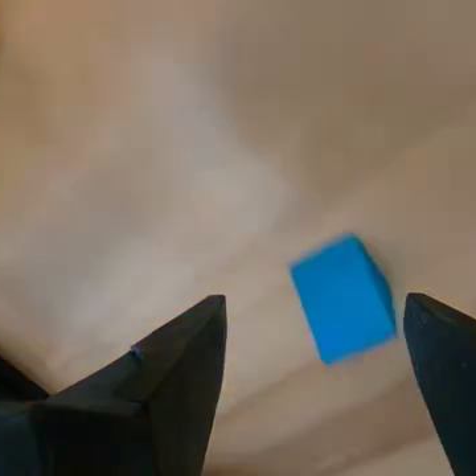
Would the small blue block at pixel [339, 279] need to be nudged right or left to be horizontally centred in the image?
left
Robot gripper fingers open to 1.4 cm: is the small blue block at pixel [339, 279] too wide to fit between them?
yes
